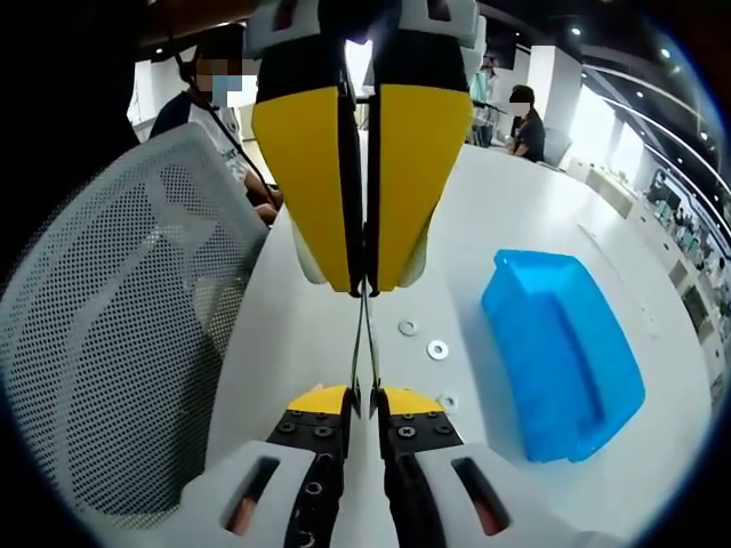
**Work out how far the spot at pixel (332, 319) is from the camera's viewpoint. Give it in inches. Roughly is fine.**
7 inches or so.

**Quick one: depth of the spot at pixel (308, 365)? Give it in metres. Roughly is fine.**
It's 0.15 metres away.

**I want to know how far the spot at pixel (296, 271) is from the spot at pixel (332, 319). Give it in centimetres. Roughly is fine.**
Roughly 6 centimetres in a straight line.

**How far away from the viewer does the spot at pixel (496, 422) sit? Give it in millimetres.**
Looks like 127 millimetres.

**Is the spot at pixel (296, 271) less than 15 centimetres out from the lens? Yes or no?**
No.

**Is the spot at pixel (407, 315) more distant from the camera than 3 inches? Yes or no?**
Yes.

